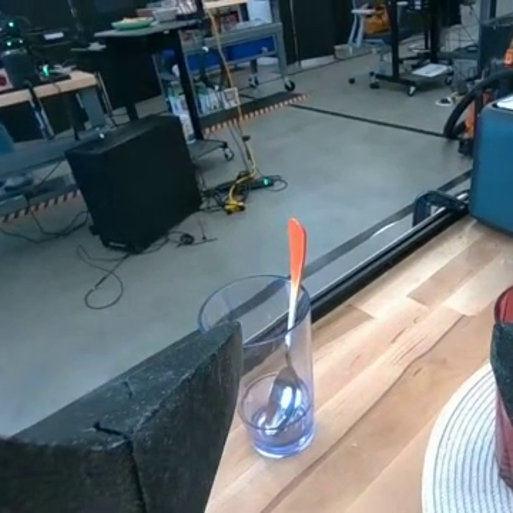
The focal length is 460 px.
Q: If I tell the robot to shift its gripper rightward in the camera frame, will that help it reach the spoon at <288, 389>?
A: no
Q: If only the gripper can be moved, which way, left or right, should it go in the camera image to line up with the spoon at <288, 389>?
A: left
